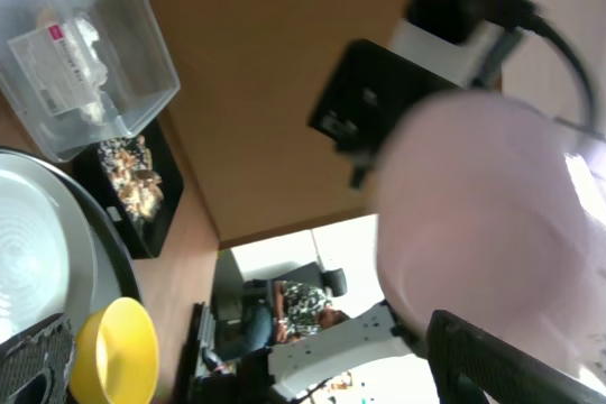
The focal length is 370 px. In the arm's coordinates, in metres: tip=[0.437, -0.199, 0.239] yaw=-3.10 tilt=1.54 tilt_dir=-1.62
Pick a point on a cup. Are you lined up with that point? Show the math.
Cup: pixel (497, 225)
Where the gripper would land if lowered vertically: left of the picture
Error right in the picture ~ 0.012 m
Error up in the picture ~ 0.030 m
Picture right, in the arm's axes = (cos(yaw), sin(yaw)) = (cos(-3.10), sin(-3.10)) = (-0.999, -0.042)
Picture up, in the arm's axes = (-sin(yaw), cos(yaw)) = (0.042, -0.999)
Move = error right * picture right + error up * picture up = 0.012 * (-0.999, -0.042) + 0.030 * (0.042, -0.999) = (-0.011, -0.030) m
Target = tip + move = (0.437, -0.199) + (-0.011, -0.030) = (0.426, -0.229) m
Length of the move = sqrt((-0.011)**2 + (-0.030)**2) = 0.032 m
Lined up (within 0.02 m)? 0.032 >= 0.02, so no
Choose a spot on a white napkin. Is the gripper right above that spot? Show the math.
White napkin: pixel (90, 70)
Where the gripper would land if lowered vertically: left of the picture
Error right in the picture ~ -0.054 m (as if seen from straight overhead; perspective puts the point's pixel right of the landing spot)
Error up in the picture ~ 0.327 m
Picture right, in the arm's axes = (cos(yaw), sin(yaw)) = (cos(-3.10), sin(-3.10)) = (-0.999, -0.042)
Picture up, in the arm's axes = (-sin(yaw), cos(yaw)) = (0.042, -0.999)
Move = error right * picture right + error up * picture up = -0.054 * (-0.999, -0.042) + 0.327 * (0.042, -0.999) = (0.068, -0.324) m
Target = tip + move = (0.437, -0.199) + (0.068, -0.324) = (0.505, -0.523) m
Length of the move = sqrt(0.068**2 + (-0.324)**2) = 0.331 m
Lined up (within 0.02 m)? 0.331 >= 0.02, so no
